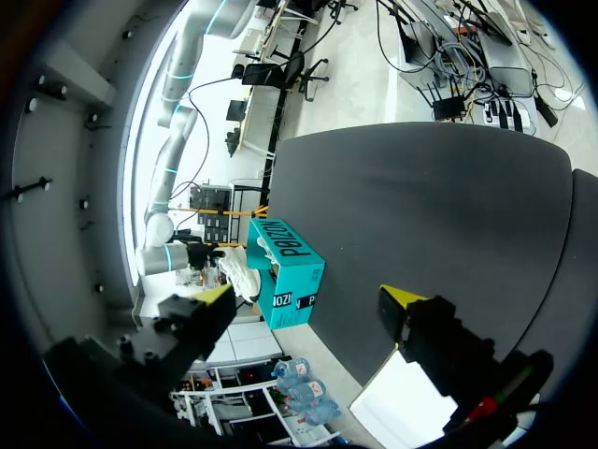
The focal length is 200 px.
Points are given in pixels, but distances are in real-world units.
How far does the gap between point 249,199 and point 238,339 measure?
2409mm

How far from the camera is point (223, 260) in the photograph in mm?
681

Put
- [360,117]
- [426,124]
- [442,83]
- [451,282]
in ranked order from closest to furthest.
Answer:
[451,282]
[426,124]
[442,83]
[360,117]

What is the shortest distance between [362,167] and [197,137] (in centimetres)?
303.6

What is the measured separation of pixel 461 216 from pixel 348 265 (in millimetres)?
331

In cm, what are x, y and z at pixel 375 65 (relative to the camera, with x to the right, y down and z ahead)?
(65.2, -139.6, 129.2)

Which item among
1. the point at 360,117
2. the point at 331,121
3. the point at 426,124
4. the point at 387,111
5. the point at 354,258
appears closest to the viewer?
the point at 426,124

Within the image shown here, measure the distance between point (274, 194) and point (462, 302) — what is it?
983mm

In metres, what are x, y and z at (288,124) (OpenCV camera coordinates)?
(-0.241, -1.519, 2.892)

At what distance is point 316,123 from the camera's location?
2172mm

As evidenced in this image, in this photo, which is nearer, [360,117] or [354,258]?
[354,258]

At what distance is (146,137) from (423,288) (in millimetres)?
3688

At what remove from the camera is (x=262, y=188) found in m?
3.270

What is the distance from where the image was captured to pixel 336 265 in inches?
22.42

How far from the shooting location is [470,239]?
246 millimetres

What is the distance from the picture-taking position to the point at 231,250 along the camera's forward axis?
747mm

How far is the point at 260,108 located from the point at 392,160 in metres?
3.263

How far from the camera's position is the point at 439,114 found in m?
0.763

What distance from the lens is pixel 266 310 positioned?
0.714 metres

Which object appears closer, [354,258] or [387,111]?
[354,258]

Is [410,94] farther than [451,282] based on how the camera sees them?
Yes

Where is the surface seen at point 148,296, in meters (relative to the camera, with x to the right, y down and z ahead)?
(-3.153, 1.566, 2.836)

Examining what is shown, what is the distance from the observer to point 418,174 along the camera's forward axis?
347 mm
